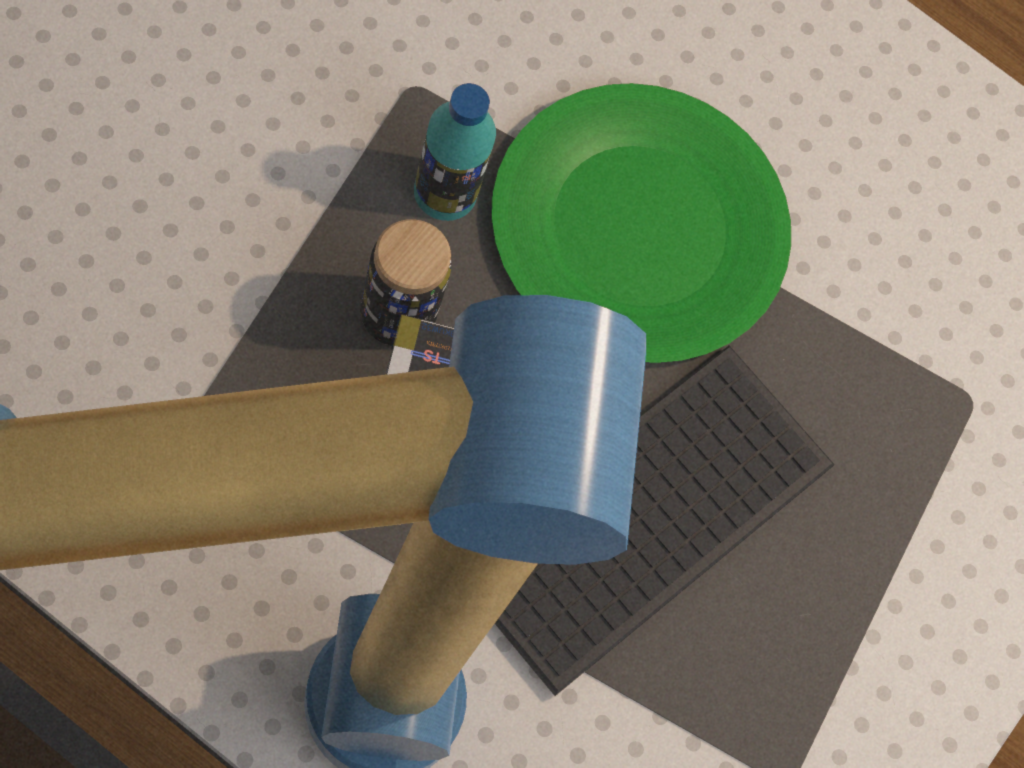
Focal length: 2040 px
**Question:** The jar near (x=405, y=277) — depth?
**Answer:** 1.53m

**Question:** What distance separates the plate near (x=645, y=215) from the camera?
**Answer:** 1.72m

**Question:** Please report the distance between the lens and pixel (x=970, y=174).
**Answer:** 1.78m

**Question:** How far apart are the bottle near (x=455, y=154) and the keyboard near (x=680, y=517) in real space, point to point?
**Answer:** 0.34m

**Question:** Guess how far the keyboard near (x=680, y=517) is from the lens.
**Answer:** 1.62m

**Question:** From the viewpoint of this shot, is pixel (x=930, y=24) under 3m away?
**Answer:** yes

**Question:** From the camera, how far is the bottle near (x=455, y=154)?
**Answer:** 1.58m

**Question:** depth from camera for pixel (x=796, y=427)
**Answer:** 1.66m

